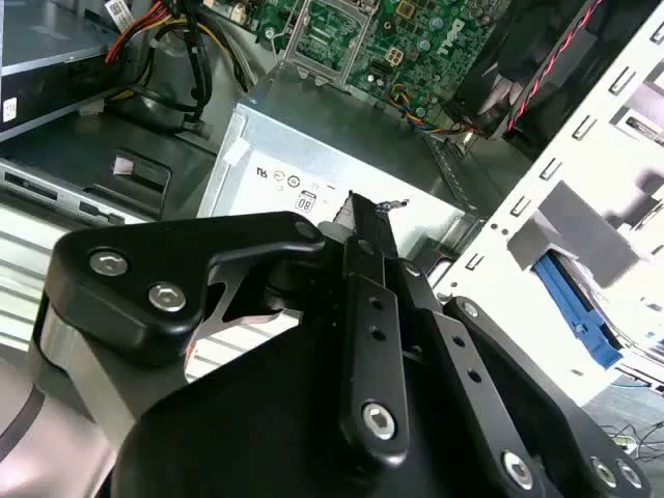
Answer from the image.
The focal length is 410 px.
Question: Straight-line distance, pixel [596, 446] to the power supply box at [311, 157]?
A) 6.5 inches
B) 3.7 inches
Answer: A

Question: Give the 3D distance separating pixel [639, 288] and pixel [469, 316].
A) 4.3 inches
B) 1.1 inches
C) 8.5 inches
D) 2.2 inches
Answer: C

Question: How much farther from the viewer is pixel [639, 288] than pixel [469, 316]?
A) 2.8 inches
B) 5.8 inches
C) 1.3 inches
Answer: B

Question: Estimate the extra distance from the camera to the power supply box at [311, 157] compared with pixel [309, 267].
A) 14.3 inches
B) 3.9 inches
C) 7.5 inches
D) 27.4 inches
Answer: B

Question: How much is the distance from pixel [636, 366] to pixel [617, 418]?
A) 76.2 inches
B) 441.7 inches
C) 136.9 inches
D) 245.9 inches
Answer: A

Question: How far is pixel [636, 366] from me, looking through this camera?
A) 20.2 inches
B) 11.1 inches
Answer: B

